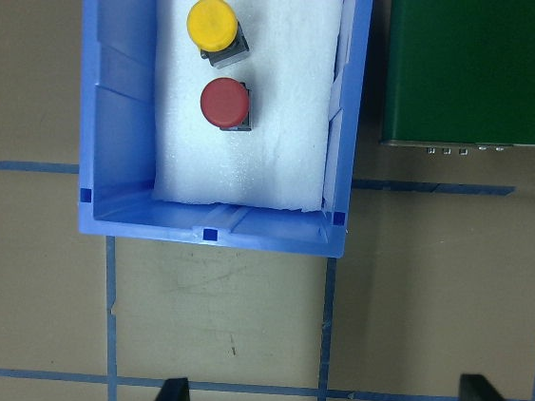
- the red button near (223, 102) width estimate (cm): 4
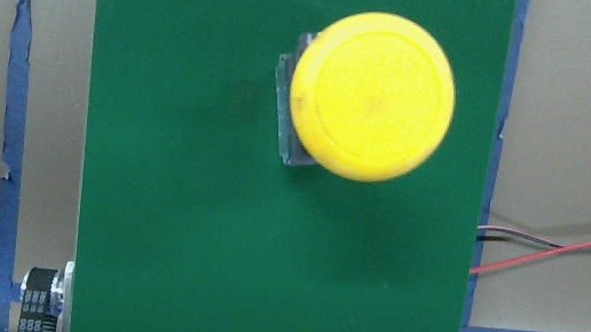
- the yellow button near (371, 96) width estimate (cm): 4
